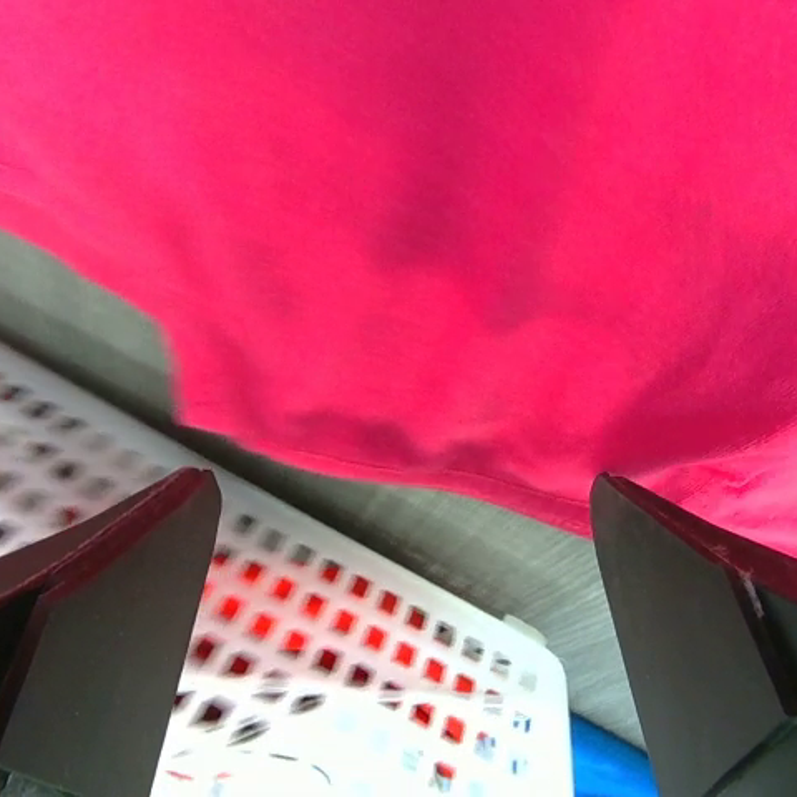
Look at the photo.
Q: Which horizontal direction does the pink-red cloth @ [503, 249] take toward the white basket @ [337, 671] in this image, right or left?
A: left
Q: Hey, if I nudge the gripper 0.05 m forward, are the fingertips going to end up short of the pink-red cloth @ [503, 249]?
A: no
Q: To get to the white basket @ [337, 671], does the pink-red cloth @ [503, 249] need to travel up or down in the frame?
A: down
